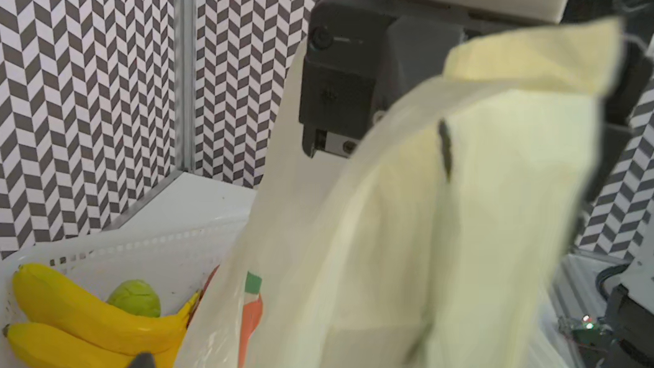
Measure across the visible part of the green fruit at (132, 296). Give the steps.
Physical size ≈ 5.5 cm
Edge pixels: (111, 293), (159, 300)
Size in pixels = √((159 - 111)² + (300 - 293)²) = 49 px
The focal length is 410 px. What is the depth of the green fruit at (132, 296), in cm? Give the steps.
Distance = focal length · physical size / size in pixels = 410 · 5.5 / 49 = 46.0 cm
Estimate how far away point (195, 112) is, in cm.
89.7
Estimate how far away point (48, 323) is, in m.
0.40
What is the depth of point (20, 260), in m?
0.46
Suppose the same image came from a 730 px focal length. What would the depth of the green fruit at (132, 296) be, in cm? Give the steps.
Distance = focal length · physical size / size in pixels = 730 · 5.5 / 49 = 81.9 cm
